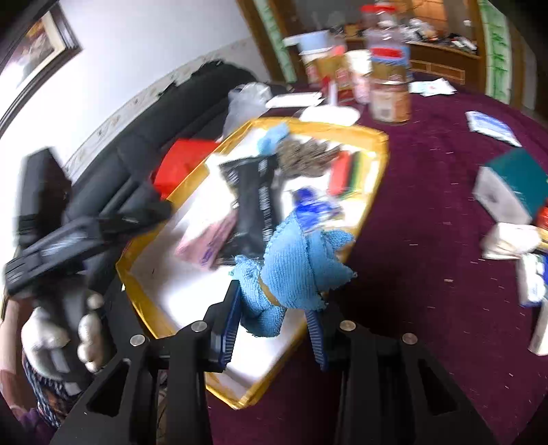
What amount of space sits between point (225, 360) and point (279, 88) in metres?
1.446

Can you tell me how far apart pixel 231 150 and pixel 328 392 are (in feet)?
1.104

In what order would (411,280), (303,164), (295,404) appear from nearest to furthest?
(295,404) → (411,280) → (303,164)

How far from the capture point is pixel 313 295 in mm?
86

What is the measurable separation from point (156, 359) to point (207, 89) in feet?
4.517

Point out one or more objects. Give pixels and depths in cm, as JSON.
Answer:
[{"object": "blue knitted cloth", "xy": [298, 270], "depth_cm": 8.6}, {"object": "yellow tray", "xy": [380, 161], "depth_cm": 19.5}, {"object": "maroon bench", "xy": [445, 308], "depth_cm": 12.8}]

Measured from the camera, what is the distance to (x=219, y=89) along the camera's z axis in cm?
107.1

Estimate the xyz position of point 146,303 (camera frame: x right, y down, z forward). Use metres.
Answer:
(-0.143, 0.082, 0.197)

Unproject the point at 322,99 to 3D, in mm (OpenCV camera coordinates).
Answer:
(107, -282, 381)

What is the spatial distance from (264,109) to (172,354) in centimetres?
98.8

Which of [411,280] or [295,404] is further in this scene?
[411,280]

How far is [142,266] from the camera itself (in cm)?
24.3

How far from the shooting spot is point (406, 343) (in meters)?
0.062

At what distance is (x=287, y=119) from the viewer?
29.1cm

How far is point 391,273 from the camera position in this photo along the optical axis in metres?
0.167

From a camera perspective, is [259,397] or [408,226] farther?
[408,226]

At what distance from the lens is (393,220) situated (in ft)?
0.644

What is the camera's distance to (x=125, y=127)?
87.9 centimetres
